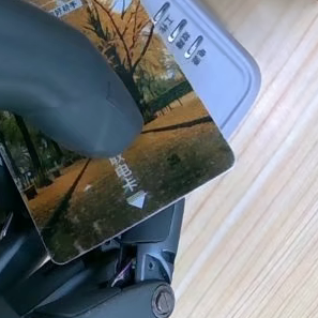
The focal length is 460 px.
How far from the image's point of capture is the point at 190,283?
217mm

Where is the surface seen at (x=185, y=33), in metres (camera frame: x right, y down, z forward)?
(0.009, -0.042, 0.160)

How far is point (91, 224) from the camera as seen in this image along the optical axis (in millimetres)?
126

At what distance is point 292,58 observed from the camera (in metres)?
0.216

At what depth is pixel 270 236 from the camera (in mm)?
228

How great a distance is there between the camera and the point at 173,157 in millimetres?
131

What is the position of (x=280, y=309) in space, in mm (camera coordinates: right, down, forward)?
(62, 78, 238)

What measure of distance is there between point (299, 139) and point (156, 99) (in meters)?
0.114

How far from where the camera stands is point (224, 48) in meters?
0.167

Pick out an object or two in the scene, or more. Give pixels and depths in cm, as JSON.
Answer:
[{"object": "ID card", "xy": [156, 170], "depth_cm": 13.0}, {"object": "reader", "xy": [214, 54], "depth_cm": 16.6}]

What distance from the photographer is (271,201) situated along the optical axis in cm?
22.5

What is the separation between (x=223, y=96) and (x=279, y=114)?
5.7 cm

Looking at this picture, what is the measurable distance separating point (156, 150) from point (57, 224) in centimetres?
3.4

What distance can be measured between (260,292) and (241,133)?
8.2 cm

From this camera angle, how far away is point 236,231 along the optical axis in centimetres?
22.1
